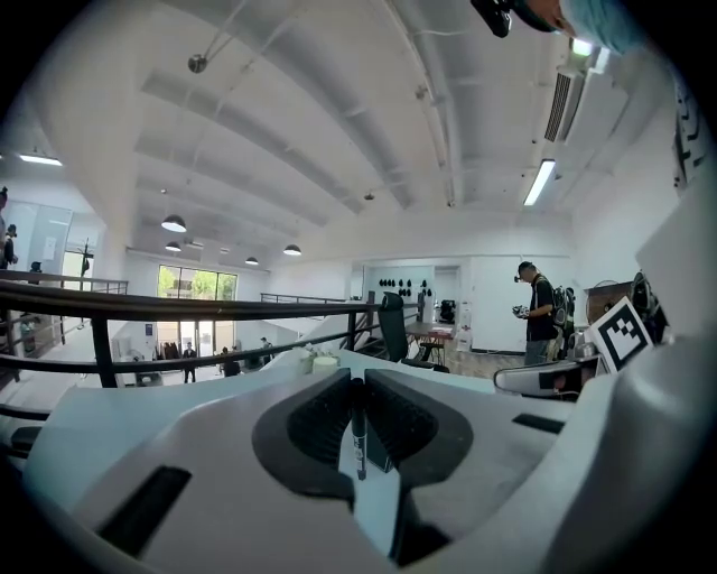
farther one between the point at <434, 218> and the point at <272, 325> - The point at <272, 325>.
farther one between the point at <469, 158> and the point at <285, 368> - The point at <469, 158>.
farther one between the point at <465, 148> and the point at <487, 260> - The point at <487, 260>.
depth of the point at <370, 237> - 5.29 metres.
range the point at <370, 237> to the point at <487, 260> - 3.42 metres.
